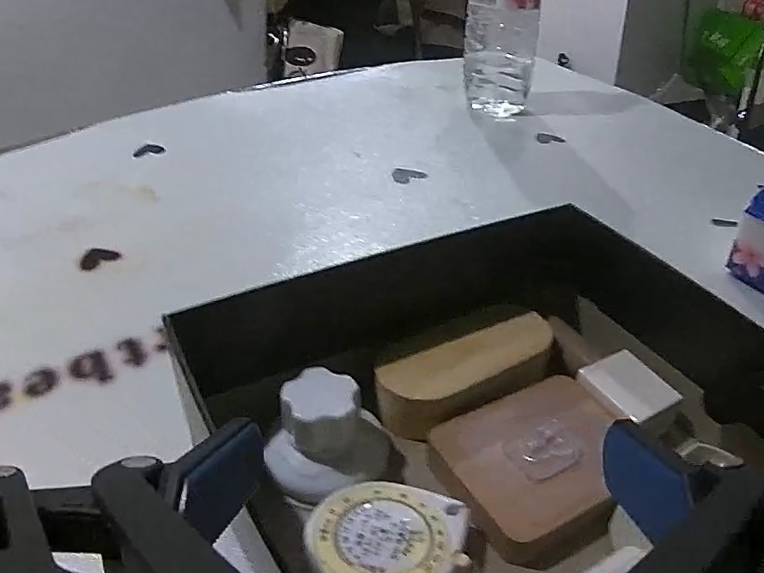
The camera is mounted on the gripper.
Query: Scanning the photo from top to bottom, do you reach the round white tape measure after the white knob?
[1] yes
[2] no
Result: 1
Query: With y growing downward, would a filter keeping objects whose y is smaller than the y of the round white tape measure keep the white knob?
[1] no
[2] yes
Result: 2
